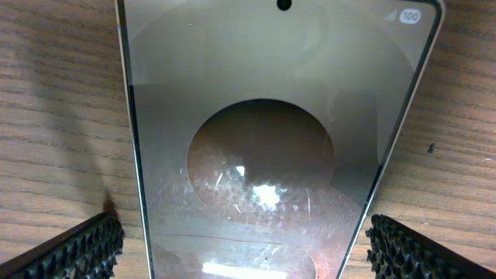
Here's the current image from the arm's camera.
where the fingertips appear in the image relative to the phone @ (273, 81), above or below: below
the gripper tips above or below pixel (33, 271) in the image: above
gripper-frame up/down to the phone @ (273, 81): 2.2 inches up
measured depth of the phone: 2.8 inches
